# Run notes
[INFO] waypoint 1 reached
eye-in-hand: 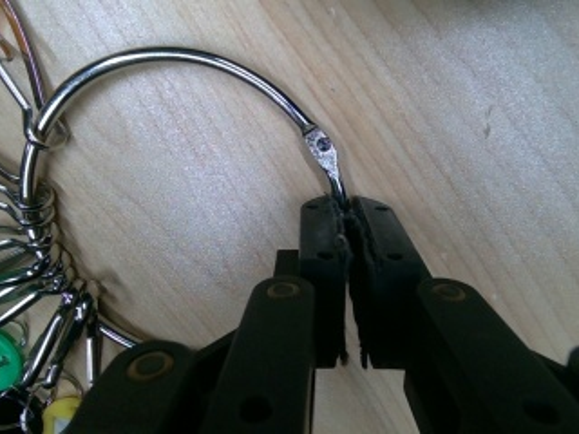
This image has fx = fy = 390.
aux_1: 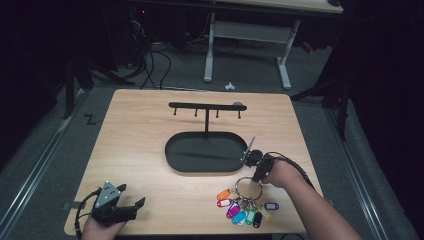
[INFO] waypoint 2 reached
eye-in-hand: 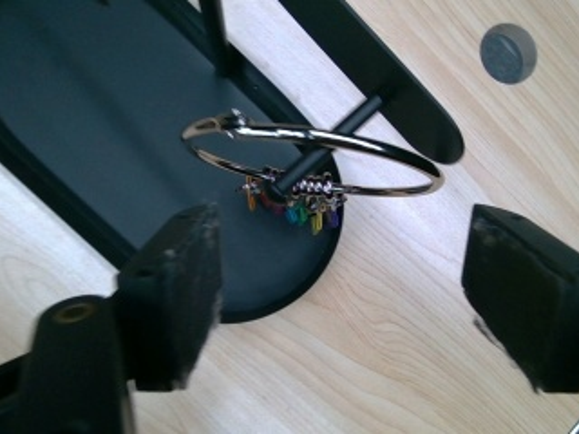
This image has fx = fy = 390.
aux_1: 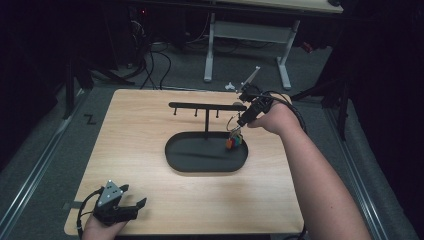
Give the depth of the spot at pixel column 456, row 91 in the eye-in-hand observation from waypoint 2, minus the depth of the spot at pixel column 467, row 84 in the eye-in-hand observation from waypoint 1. 20.9 cm
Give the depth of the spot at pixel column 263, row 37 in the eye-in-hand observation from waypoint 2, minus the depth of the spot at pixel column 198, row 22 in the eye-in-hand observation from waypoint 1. 19.4 cm
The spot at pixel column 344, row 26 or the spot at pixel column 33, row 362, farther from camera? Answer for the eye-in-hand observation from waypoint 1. the spot at pixel column 33, row 362
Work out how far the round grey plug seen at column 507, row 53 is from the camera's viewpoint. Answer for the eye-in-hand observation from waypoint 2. about 31.4 cm
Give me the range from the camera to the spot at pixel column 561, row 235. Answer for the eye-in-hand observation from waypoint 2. about 30.7 cm
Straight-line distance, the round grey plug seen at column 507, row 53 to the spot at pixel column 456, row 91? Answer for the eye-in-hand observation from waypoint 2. about 6.2 cm
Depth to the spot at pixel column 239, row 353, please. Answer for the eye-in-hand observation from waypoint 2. about 28.6 cm
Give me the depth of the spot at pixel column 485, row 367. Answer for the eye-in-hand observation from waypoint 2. about 30.1 cm
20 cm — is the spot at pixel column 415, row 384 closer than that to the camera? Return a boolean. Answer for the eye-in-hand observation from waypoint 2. false
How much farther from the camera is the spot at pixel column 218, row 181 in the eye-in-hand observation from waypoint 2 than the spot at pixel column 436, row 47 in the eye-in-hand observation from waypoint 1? 19.3 cm
